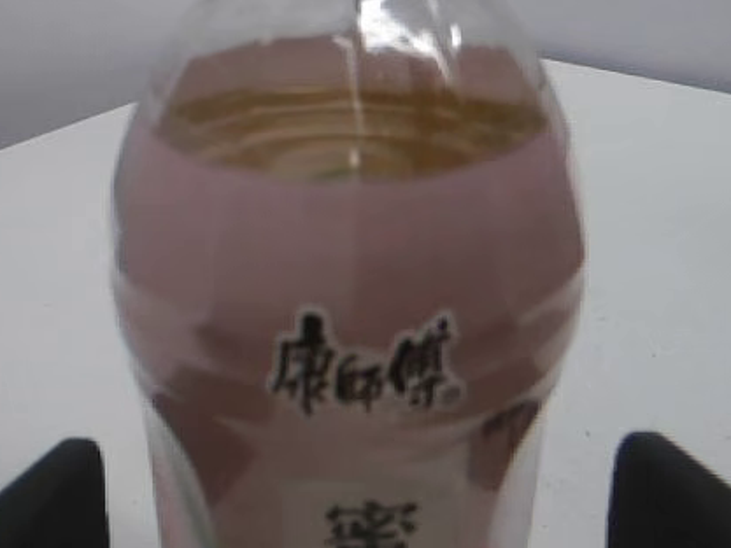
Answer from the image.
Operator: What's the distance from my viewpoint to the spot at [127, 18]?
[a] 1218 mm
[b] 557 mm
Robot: [b] 557 mm
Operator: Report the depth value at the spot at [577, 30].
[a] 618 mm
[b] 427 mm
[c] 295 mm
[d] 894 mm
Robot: [a] 618 mm
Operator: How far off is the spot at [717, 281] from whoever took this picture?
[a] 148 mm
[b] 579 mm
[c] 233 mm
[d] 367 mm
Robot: [d] 367 mm
